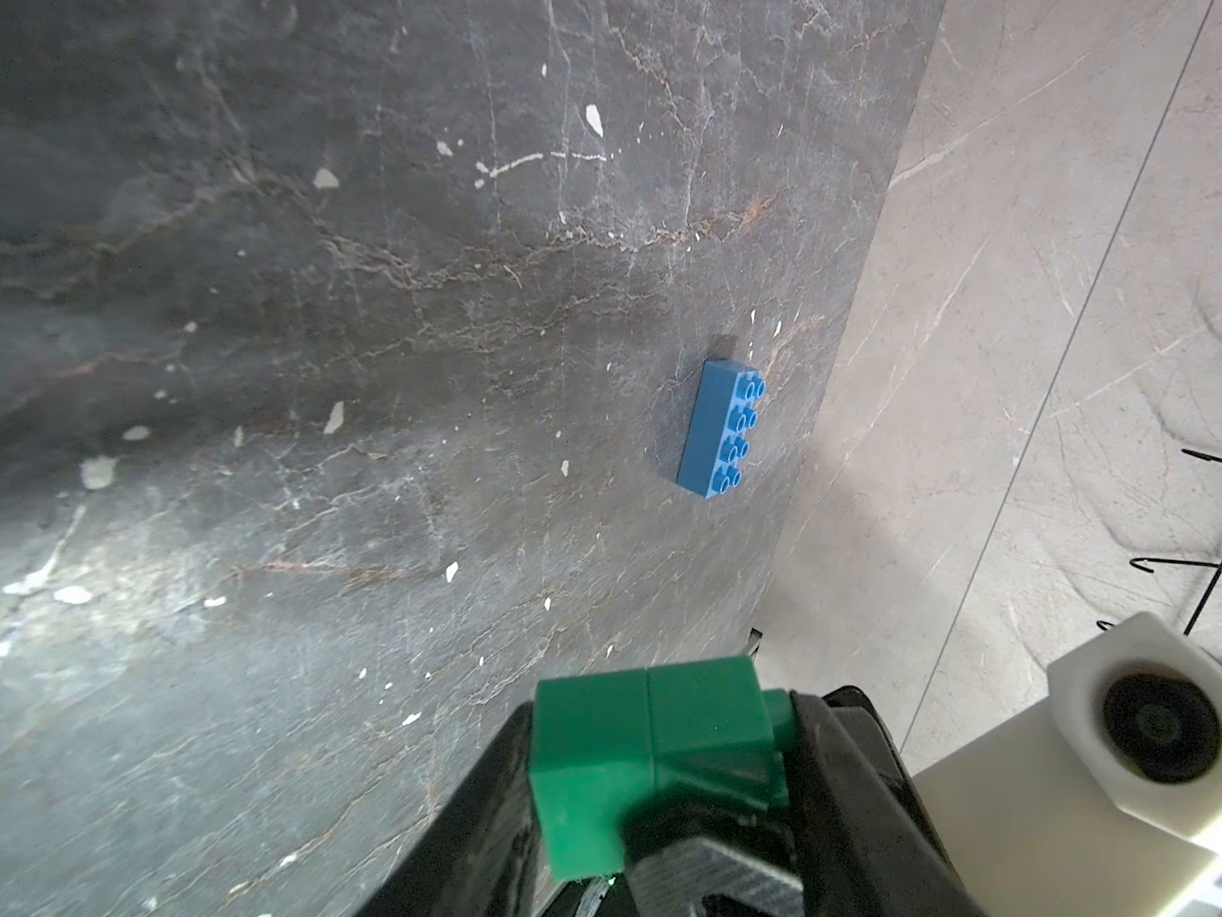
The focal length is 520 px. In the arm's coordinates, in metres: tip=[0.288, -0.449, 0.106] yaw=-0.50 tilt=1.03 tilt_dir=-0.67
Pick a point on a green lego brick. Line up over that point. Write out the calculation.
Green lego brick: pixel (650, 752)
Spot straight below the gripper: (378, 546)
Gap right in the image ~ -0.011 m, after correcting for the viewing angle (in raw pixels, the point is right of the landing spot)
Gap up in the image ~ 0.020 m, after correcting for the viewing angle (in raw pixels, the point is below the landing spot)
Image right, in the arm's axes = (cos(yaw), sin(yaw)) = (cos(-0.50), sin(-0.50)) = (0.878, -0.479)
Image up, in the arm's axes = (-sin(yaw), cos(yaw)) = (0.479, 0.878)
Move = gap right * image right + gap up * image up = -0.011 * (0.878, -0.479) + 0.020 * (0.479, 0.878) = (0.000, 0.023) m
New position = tip + move = (0.288, -0.449) + (0.000, 0.023) = (0.288, -0.426) m
Length of the move = sqrt(0.000**2 + 0.023**2) = 0.023 m
Lined up already (within 0.02 m)? 0.023 >= 0.02, so no
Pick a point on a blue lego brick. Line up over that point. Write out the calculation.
Blue lego brick: pixel (716, 430)
Spot straight below the gripper: (378, 546)
Gap right in the image ~ 0.152 m
Gap up in the image ~ -0.047 m, after correcting for the viewing angle (in raw pixels, the point is above the landing spot)
Image right, in the arm's axes = (cos(yaw), sin(yaw)) = (cos(-0.50), sin(-0.50)) = (0.878, -0.479)
Image up, in the arm's axes = (-sin(yaw), cos(yaw)) = (0.479, 0.878)
Move = gap right * image right + gap up * image up = 0.152 * (0.878, -0.479) + (-0.047) * (0.479, 0.878) = (0.111, -0.114) m
New position = tip + move = (0.288, -0.449) + (0.111, -0.114) = (0.399, -0.563) m
Length of the move = sqrt(0.111**2 + (-0.114)**2) = 0.159 m
Lined up already (within 0.02 m)? 0.159 >= 0.02, so no
